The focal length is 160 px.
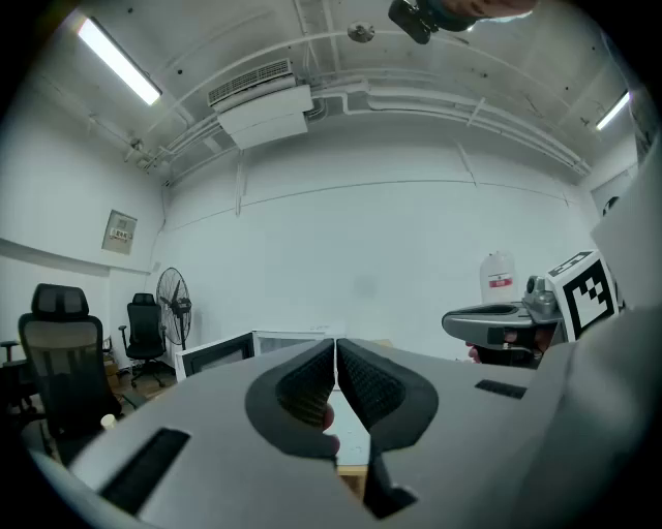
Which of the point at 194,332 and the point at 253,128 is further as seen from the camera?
the point at 194,332

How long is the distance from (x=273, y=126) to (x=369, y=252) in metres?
1.630

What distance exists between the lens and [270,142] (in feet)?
5.566

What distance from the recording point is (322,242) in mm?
1352

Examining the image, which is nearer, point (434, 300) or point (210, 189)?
point (434, 300)

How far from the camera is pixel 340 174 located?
1.453 meters

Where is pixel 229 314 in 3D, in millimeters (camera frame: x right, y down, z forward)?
(-1025, 515, 1360)

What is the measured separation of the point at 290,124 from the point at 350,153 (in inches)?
28.07

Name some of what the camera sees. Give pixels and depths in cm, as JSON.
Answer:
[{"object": "open microwave", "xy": [253, 346], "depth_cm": 61.5}]

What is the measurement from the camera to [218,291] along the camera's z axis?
1.417 m

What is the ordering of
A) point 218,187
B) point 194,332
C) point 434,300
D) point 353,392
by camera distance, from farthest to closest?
point 218,187
point 194,332
point 434,300
point 353,392

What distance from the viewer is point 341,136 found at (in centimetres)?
155.7

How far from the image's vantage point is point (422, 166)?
4.460 ft

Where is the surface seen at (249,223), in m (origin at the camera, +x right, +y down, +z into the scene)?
(-0.851, -0.415, 1.492)

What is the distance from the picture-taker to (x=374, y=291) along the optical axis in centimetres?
122.1

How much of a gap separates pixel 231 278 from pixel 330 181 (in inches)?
55.19

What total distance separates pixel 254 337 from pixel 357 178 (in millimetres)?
1545

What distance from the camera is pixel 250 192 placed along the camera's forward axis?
1.571 meters
